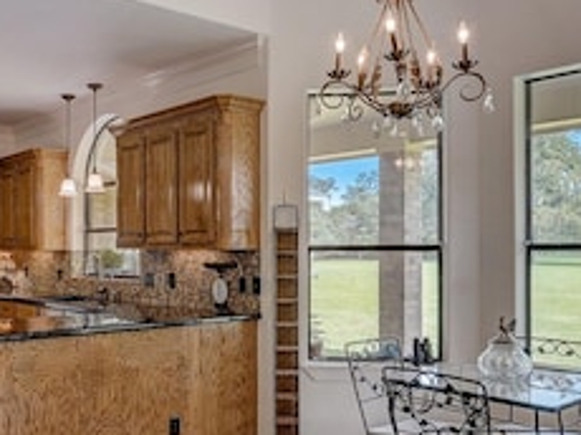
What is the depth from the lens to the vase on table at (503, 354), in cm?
321.5
